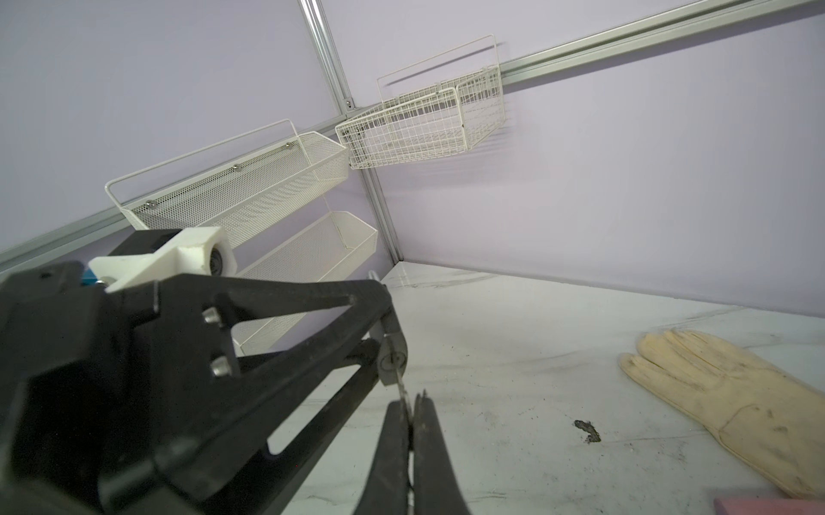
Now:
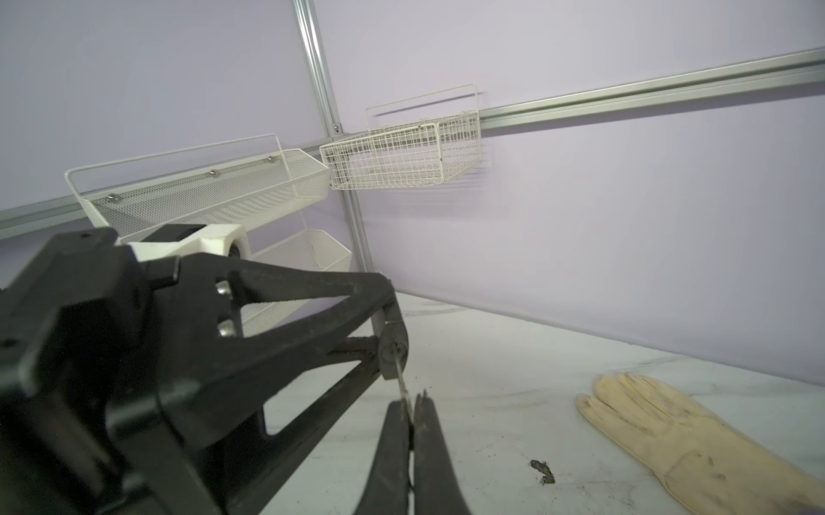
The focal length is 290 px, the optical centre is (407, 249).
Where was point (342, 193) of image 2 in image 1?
[361, 171]
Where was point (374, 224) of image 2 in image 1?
[396, 198]
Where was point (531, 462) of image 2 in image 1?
[575, 422]
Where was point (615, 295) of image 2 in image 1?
[658, 249]
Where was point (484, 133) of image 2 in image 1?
[506, 89]
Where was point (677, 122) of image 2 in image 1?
[735, 47]
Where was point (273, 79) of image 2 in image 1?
[280, 60]
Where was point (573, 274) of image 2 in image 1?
[611, 231]
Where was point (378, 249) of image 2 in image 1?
[402, 223]
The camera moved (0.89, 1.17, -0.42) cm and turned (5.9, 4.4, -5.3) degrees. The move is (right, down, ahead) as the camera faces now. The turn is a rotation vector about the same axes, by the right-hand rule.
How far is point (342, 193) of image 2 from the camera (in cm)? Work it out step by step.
Same point in image 1: (361, 171)
Lens distortion: small
With the camera's turn undone = (361, 171) rotated by (-5.9, -4.4, 5.3) degrees = (345, 197)
Parallax in y = 197 - 193 = 4 px, too small to triangulate
Depth by eye ≈ 79.6 cm
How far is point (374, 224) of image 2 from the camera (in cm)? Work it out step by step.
Same point in image 1: (396, 198)
Lens distortion: small
With the camera's turn undone = (396, 198) rotated by (-5.9, -4.4, 5.3) degrees = (377, 226)
Parallax in x = 377 - 374 = 3 px, too small to triangulate
Depth by eye ≈ 80.7 cm
